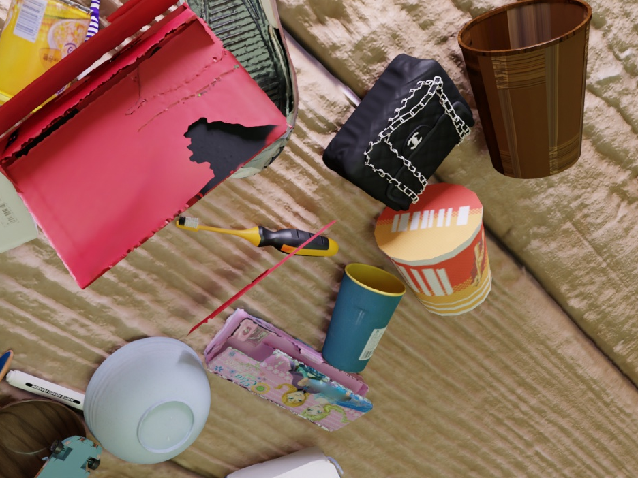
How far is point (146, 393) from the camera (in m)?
0.674
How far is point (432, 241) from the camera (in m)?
0.697
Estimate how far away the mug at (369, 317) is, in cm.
77.7
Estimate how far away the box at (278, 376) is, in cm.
78.2
